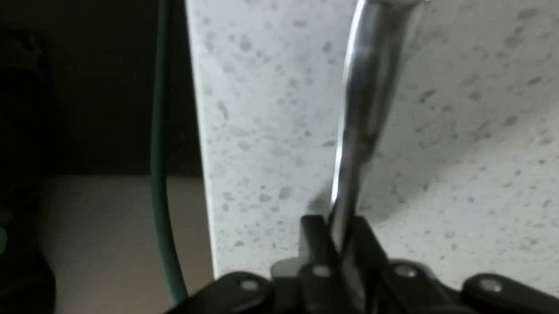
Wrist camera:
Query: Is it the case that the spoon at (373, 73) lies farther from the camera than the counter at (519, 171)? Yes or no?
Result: no
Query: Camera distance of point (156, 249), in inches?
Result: 25.5 in
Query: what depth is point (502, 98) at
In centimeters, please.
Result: 13.8 cm
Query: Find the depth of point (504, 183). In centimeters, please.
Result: 16.2 cm
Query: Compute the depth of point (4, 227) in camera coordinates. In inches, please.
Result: 20.3 in
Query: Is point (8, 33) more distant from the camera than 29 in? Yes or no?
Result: no
